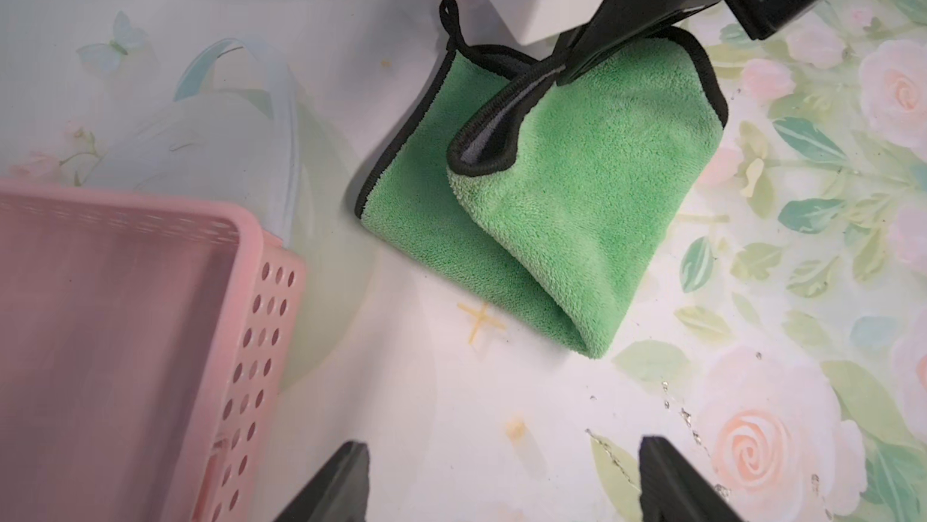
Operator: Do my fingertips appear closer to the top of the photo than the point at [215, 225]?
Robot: nope
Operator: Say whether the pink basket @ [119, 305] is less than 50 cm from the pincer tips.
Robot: yep
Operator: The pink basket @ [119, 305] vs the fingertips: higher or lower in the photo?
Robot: higher
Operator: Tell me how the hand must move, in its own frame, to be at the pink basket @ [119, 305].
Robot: 22.9 cm left, 6.8 cm down, 12.4 cm forward
